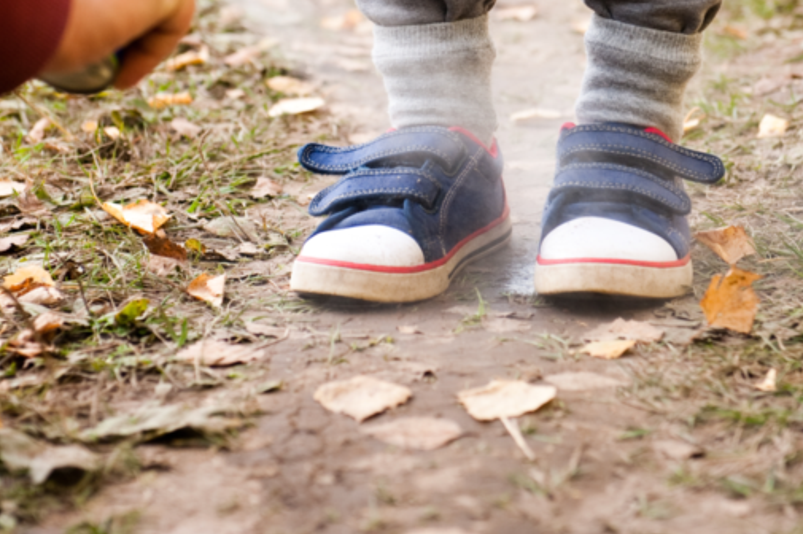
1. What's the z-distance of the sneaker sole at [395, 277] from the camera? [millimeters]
782
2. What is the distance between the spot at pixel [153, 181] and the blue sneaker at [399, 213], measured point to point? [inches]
8
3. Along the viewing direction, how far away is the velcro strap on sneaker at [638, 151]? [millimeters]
822
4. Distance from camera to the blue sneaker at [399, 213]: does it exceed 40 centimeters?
yes
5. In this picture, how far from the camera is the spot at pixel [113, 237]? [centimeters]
85
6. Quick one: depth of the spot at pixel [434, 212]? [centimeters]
81
